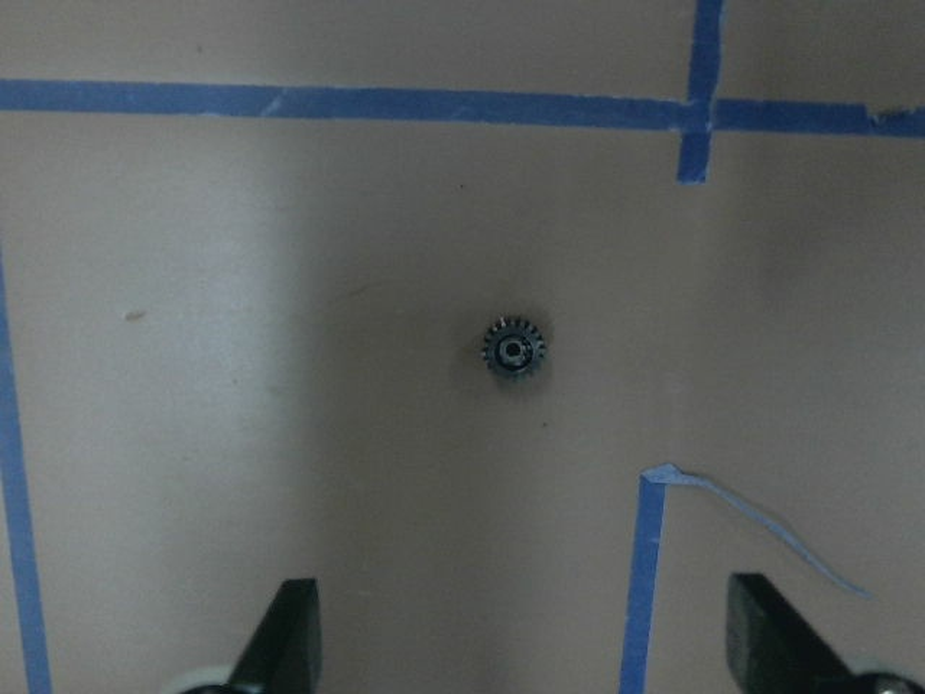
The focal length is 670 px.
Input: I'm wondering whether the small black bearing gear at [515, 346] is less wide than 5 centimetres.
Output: Yes.
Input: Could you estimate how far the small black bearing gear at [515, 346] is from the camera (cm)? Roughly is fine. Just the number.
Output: 23
